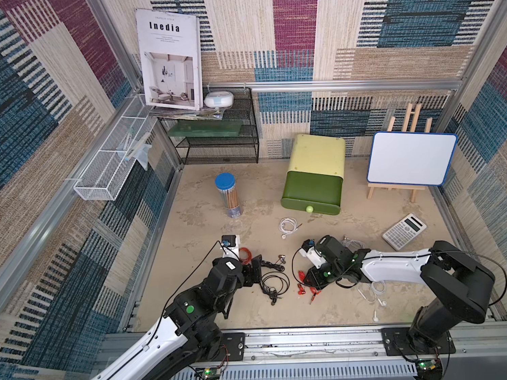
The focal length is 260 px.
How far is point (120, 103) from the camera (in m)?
0.870
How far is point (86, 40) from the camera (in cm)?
72.6
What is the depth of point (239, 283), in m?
0.585
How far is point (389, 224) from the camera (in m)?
1.011
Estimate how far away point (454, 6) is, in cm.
78.2
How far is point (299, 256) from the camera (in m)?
0.834
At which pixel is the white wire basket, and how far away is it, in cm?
(128, 143), 80.2 cm
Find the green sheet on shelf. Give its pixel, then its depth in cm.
(184, 128), 100.2 cm
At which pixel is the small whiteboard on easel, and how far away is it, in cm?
(413, 159), 95.6 cm
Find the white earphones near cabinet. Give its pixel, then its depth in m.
(287, 225), 1.004 m
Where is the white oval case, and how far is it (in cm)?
(218, 99), 88.3 cm
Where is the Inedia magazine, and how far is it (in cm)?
(170, 42), 77.2 cm
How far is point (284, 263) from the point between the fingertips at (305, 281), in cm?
9.5
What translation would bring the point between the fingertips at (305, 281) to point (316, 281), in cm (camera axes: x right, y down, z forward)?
3.0, -3.6, -9.7
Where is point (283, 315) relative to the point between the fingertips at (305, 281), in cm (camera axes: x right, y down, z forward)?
-7.3, 9.1, -4.3
